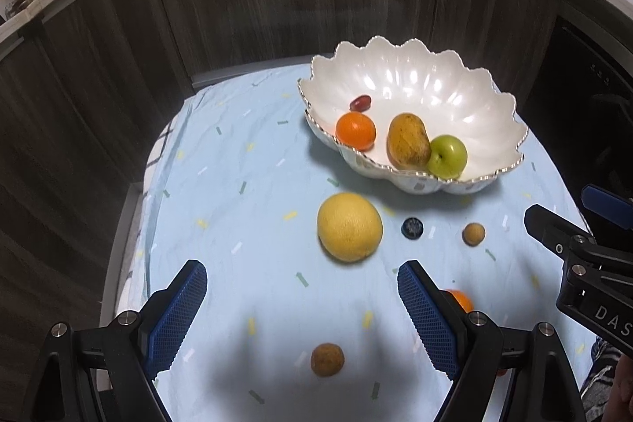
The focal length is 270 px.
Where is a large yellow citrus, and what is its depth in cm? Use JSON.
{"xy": [349, 226], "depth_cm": 20.8}
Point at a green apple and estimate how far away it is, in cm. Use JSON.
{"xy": [447, 156], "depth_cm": 24.5}
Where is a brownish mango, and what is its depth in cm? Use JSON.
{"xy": [407, 141], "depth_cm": 25.9}
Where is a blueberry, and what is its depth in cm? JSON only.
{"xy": [412, 229], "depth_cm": 24.0}
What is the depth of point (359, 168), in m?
0.245
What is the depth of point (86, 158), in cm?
61.1
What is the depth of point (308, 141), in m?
0.330
